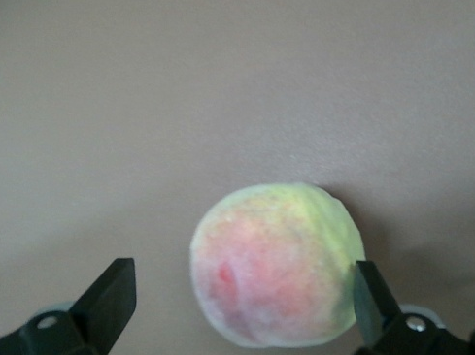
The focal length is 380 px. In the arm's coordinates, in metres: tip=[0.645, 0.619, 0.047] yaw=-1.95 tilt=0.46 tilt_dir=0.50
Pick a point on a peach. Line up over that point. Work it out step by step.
Peach: at (277, 264)
Where the gripper would land: (248, 268)
Error right in the image ~ 0.018 m
Error up in the image ~ 0.005 m
Image right, in the arm's axes = (cos(yaw), sin(yaw)) = (cos(-1.95), sin(-1.95)) = (-0.370, -0.929)
Image up, in the arm's axes = (-sin(yaw), cos(yaw)) = (0.929, -0.370)
Move = error right * image right + error up * image up = 0.018 * (-0.370, -0.929) + 0.005 * (0.929, -0.370) = (-0.002, -0.019) m
Goal = tip + move = (0.645, 0.619) + (-0.002, -0.019) = (0.643, 0.600) m
Length of the move = sqrt((-0.002)**2 + (-0.019)**2) = 0.019 m
Lined up to begin with (within 0.02 m)? 0.019 < 0.02, so yes
